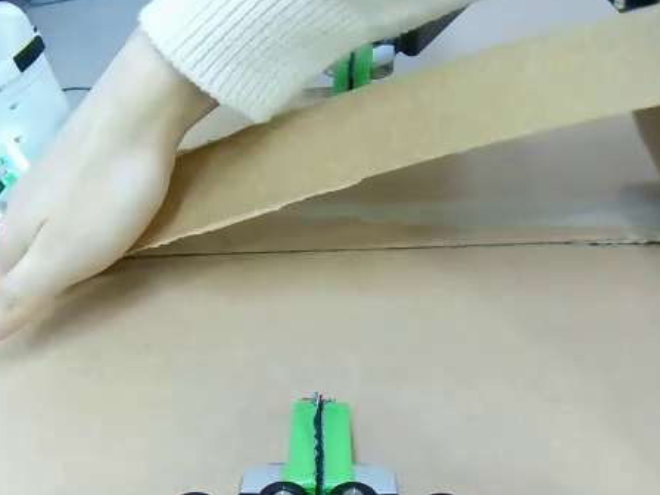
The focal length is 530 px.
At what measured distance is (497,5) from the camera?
1.932 feet

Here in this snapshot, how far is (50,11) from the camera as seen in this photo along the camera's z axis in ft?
10.577

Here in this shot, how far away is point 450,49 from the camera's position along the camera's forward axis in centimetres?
51.5

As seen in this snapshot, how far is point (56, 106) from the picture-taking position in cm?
61.1

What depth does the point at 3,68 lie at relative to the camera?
51.6 centimetres

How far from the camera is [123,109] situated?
20.0 centimetres

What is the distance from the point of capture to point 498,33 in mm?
537
